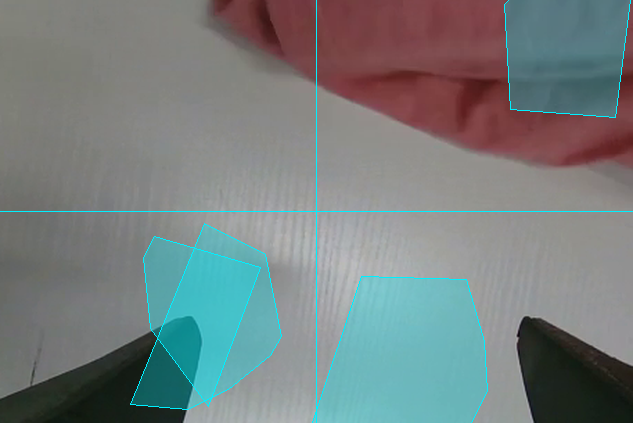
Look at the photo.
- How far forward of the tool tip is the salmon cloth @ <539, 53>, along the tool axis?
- 6 inches ahead.
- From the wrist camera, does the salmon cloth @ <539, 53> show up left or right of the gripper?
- The salmon cloth @ <539, 53>? right.
